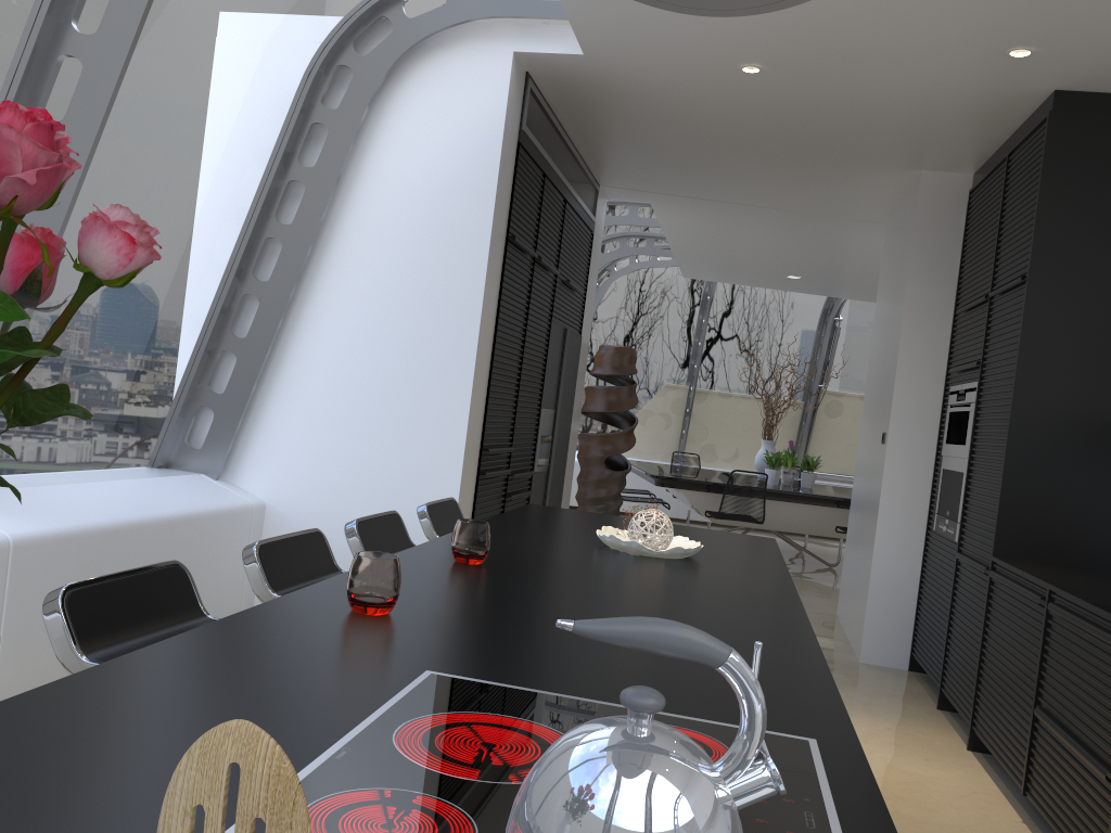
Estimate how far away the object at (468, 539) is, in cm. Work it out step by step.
Opposite edges: (470, 519), (470, 564)
Real size ≈ 11.4 cm
Apparent size = 564 − 519 = 45 px
Focal length ≈ 960 px
Distance = focal length × real size ÷ apparent size = 960 × 11.4 ÷ 45 = 243.2 cm
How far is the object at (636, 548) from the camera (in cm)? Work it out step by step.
Opposite edges: (595, 532), (702, 547)
Real size ≈ 33.6 cm
Apparent size = √((702 − 595)² + (547 − 532)²) = 108 px
Distance = focal length × real size ÷ apparent size = 960 × 33.6 ÷ 108 = 298.7 cm
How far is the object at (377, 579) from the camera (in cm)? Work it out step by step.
Opposite edges: (374, 551), (374, 615)
Real size ≈ 11.7 cm
Apparent size = 615 − 551 = 64 px
Distance = focal length × real size ÷ apparent size = 960 × 11.7 ÷ 64 = 175.5 cm
